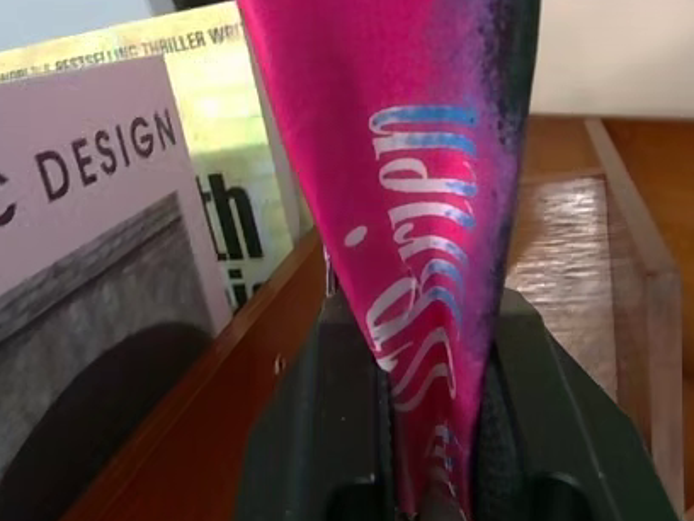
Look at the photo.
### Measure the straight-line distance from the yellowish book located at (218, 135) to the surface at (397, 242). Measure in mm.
approximately 220 millimetres

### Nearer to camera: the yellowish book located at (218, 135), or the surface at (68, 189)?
the surface at (68, 189)

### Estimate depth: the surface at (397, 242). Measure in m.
approximately 0.063 metres

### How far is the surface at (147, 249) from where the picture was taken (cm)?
approximately 19.3 centimetres

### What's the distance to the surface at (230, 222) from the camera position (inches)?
approximately 11.3 inches

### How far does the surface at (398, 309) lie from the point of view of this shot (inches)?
approximately 2.6 inches

